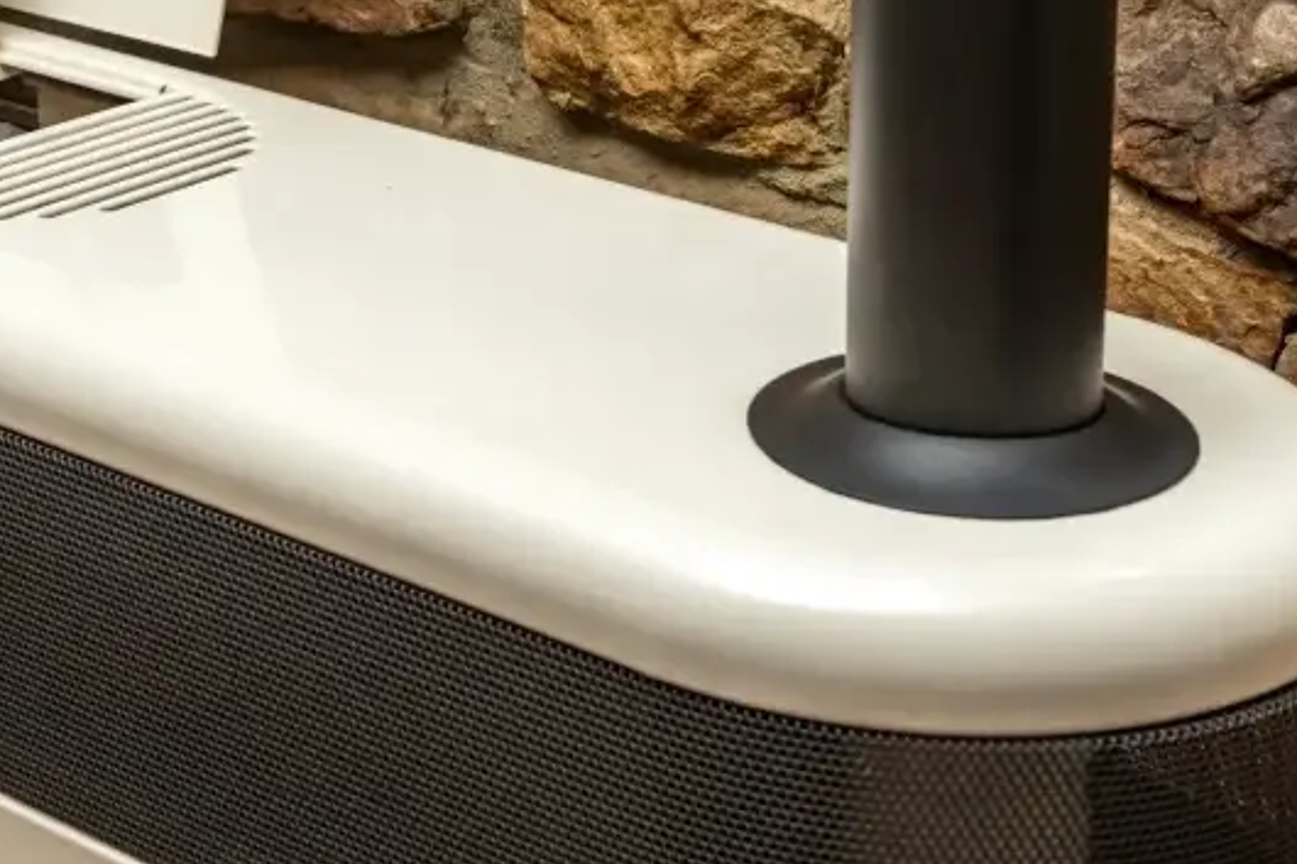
I'd like the real length of the black pipe base plate at column 972, row 463, please. Measure in cm.
Answer:
The span of the black pipe base plate at column 972, row 463 along its longest direction is 15 cm.
What's the camera's distance to the black pipe base plate at column 972, row 463 in cm?
Answer:
The black pipe base plate at column 972, row 463 appears at a camera distance of 134 cm.
